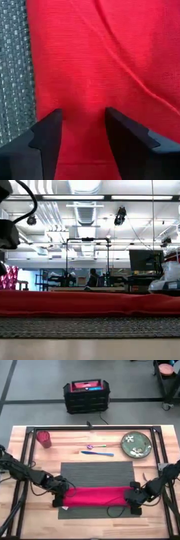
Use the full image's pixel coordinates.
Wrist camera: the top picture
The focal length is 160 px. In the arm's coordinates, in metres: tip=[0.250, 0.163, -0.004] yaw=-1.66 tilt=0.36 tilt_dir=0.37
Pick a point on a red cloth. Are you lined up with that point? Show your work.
Red cloth: pixel (129, 65)
Where the gripper would land: (88, 117)
Gap right in the image ≈ 0.025 m
Gap up in the image ≈ 0.035 m
Image right, in the arm's axes = (cos(yaw), sin(yaw)) = (cos(-1.66), sin(-1.66)) = (-0.089, -0.996)
Image up, in the arm's axes = (-sin(yaw), cos(yaw)) = (0.996, -0.089)
Move = gap right · image right + gap up · image up = 0.025 · (-0.089, -0.996) + 0.035 · (0.996, -0.089) = (0.033, -0.028) m
New position = tip + move = (0.250, 0.163) + (0.033, -0.028) = (0.283, 0.135) m
Distance to move = √(0.033² + (-0.028)²) = 0.043 m
Lined up (within 0.02 m)? 0.043 ≥ 0.02, so no
